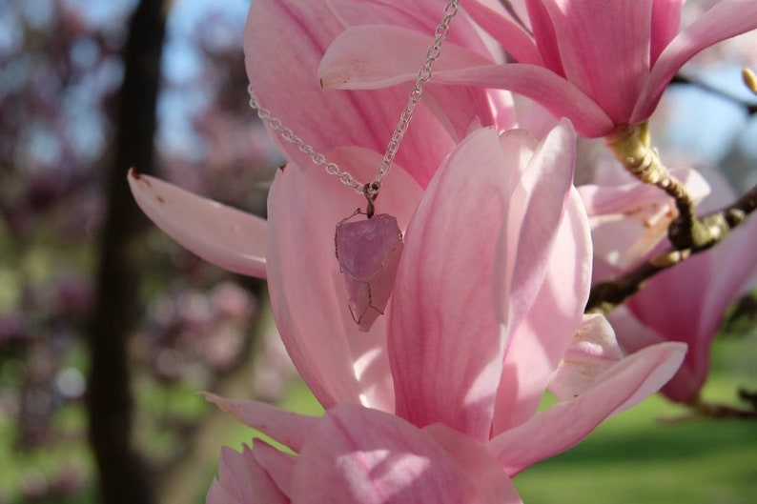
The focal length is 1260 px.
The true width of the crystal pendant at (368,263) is 1.4 cm.
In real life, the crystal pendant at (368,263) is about 2.6 cm long.
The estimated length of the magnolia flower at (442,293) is 12.5 cm.
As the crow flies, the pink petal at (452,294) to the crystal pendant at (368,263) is 2.3 cm.
